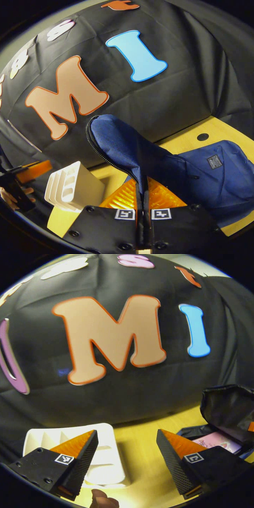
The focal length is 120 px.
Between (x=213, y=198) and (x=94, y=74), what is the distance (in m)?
0.587

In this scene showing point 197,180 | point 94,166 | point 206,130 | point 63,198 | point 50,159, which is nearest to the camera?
point 197,180

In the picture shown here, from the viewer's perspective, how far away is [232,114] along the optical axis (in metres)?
0.404

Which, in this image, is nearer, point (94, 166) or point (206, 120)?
point (206, 120)

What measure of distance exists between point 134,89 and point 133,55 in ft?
0.559

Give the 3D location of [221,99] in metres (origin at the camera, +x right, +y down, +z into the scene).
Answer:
(0.461, -0.165, 0.404)

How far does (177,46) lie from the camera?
0.331 metres

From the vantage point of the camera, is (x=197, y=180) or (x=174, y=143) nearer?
(x=197, y=180)

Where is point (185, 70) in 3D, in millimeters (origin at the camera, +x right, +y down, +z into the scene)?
(233, -275, 368)

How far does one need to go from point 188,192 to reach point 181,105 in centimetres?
38.2

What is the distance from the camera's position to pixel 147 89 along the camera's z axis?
1.374 feet

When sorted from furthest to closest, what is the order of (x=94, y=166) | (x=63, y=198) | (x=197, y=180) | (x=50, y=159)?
(x=94, y=166)
(x=50, y=159)
(x=63, y=198)
(x=197, y=180)

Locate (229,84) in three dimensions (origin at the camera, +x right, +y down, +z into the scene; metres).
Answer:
(0.499, -0.252, 0.351)

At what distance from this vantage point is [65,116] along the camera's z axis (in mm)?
472

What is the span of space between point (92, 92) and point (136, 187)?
0.435 m

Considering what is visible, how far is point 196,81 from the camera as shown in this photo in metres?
0.384

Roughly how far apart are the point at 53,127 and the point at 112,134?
1.660 ft

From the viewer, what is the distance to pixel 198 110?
441 mm

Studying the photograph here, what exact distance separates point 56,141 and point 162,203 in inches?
24.07

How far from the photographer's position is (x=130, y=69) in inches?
15.55

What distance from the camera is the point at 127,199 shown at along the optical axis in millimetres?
84

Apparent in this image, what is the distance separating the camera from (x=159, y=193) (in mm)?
92

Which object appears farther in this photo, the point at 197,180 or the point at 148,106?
the point at 148,106
